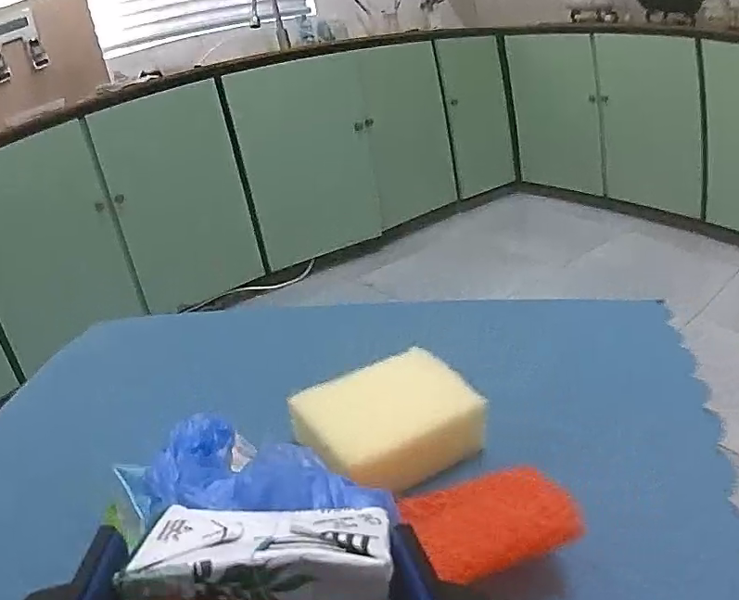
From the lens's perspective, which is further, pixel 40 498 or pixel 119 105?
pixel 119 105

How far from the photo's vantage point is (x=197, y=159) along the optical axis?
5.336 feet

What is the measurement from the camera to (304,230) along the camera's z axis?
1921 millimetres

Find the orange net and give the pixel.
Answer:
(495, 521)

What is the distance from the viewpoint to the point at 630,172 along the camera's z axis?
209.3cm

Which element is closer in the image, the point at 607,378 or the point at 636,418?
the point at 636,418

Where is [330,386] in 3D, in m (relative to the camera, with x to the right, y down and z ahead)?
(-0.023, 0.051, 0.332)

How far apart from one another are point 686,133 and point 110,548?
7.352 feet

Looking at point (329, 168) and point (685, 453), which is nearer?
point (685, 453)

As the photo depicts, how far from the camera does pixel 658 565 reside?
22.2cm

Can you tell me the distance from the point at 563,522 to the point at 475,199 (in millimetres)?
2411

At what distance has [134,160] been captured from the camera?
1.507 meters

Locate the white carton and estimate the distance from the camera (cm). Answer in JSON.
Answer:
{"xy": [256, 577], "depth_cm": 9.7}

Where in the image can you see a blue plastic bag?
(237, 465)

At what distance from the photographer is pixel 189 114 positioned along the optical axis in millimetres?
1575

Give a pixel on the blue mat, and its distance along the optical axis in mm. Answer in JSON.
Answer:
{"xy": [579, 368], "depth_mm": 373}

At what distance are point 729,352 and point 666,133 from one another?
1022 mm

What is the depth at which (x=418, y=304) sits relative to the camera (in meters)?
0.491

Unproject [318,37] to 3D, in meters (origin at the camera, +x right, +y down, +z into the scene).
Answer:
(-0.173, -1.162, 2.313)

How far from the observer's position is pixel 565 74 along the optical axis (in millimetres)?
2143

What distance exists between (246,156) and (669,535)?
1.677 meters
